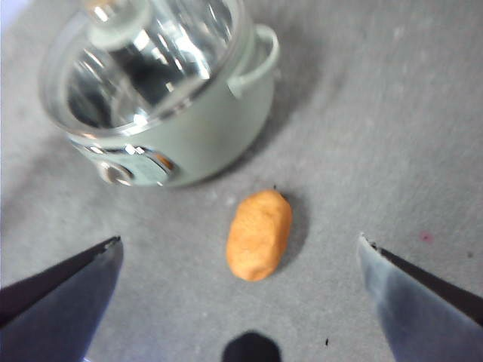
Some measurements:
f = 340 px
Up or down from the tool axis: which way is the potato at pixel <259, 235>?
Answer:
Down
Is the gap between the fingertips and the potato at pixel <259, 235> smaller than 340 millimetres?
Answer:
Yes
